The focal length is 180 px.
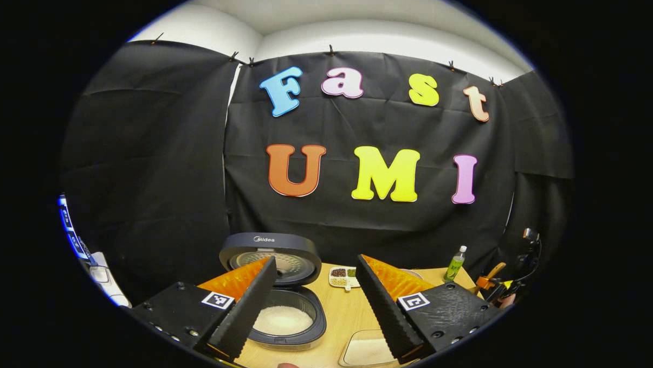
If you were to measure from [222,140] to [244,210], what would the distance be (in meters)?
0.483

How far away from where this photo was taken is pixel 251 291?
81 mm

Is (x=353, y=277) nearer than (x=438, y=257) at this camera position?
Yes

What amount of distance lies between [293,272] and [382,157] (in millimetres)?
681

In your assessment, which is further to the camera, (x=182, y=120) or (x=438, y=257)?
(x=438, y=257)

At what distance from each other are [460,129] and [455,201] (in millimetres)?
428

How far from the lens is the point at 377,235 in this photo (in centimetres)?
81.0

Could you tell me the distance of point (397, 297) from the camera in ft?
0.244

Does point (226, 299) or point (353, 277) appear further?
point (353, 277)

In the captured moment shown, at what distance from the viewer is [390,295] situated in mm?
78

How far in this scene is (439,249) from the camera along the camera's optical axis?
27.93 inches

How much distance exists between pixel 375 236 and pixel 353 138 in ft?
1.870

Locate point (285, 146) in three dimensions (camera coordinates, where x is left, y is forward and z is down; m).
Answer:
(0.216, 0.871, -0.225)

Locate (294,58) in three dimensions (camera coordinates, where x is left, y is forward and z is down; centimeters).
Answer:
(19.3, 79.1, -88.5)

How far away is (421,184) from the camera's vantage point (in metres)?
0.767

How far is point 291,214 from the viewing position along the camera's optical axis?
885 millimetres

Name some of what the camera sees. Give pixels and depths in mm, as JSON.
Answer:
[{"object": "slim green bottle", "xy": [454, 264], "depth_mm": 480}, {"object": "rice cooker", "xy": [286, 308], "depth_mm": 377}, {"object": "light wooden table", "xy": [340, 313], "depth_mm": 407}]

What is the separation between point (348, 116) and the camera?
2.662 feet
